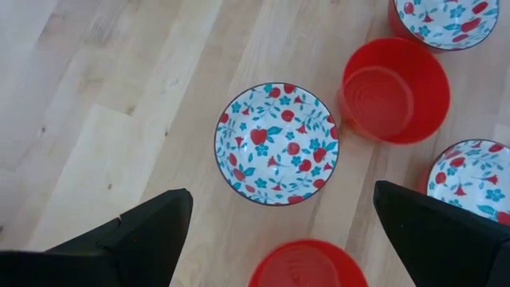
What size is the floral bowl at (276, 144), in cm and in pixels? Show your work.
True span ≈ 11.9 cm
Opposite edges: (214, 144), (339, 144)
Span in the image = 339 - 214 = 125 px
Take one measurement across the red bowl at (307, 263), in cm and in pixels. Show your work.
True span ≈ 9.6 cm
Opposite edges: (260, 263), (355, 263)
Span in the image = 355 - 260 = 95 px
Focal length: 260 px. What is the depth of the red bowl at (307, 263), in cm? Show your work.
Distance = focal length · true span / span in the image = 260 · 9.6 / 95 = 26.3 cm
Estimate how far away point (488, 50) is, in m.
0.33
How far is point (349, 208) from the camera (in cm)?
29.5
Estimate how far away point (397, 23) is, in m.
0.30
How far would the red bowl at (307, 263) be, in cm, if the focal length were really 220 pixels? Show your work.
Distance = focal length · true span / span in the image = 220 · 9.6 / 95 = 22.2 cm
